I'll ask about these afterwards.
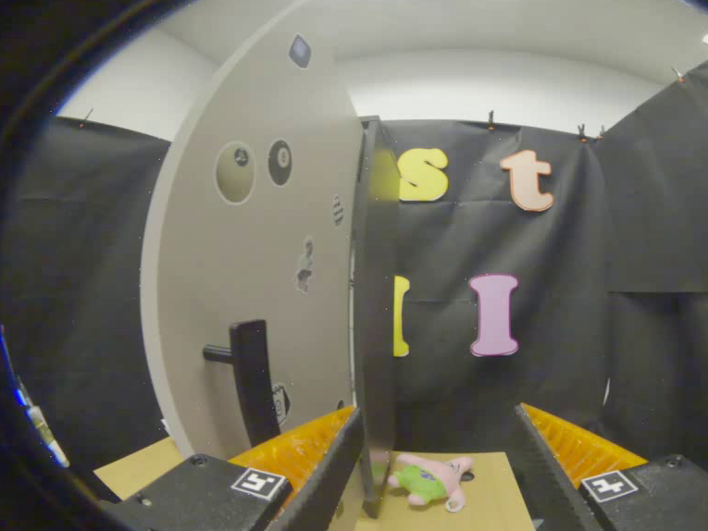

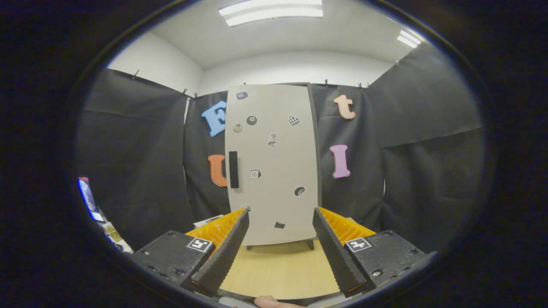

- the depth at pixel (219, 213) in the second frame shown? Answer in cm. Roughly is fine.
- 106 cm
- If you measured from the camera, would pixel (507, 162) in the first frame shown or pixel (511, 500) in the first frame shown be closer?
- Pixel (511, 500) in the first frame shown
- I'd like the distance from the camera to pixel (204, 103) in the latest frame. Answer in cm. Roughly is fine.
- 112 cm
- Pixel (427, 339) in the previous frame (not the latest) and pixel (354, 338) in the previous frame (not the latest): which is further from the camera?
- Pixel (427, 339) in the previous frame (not the latest)
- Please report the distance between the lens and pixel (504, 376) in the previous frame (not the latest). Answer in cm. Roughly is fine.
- 85 cm
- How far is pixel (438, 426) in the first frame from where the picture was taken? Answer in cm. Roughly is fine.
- 91 cm
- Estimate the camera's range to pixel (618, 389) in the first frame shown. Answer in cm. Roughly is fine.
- 61 cm
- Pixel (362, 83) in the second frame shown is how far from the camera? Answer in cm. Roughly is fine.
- 101 cm
